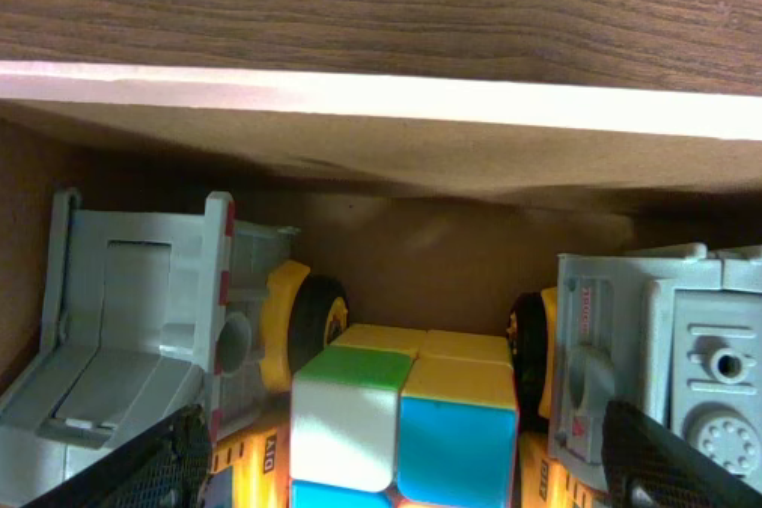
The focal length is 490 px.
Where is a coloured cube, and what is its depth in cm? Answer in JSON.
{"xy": [345, 395], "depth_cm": 10.9}
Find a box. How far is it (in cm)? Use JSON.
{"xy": [131, 127], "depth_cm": 9.1}
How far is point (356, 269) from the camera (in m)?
0.168
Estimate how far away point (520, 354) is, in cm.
13.3
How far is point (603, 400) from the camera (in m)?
0.099
